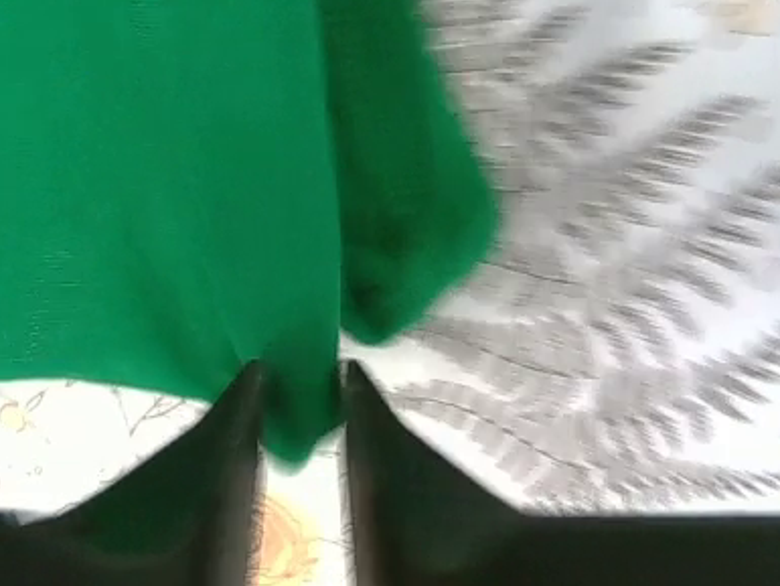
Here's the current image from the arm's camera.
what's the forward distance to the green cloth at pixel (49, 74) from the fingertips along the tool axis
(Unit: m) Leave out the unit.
0.060
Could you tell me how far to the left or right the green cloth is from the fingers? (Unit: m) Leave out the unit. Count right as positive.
-0.054
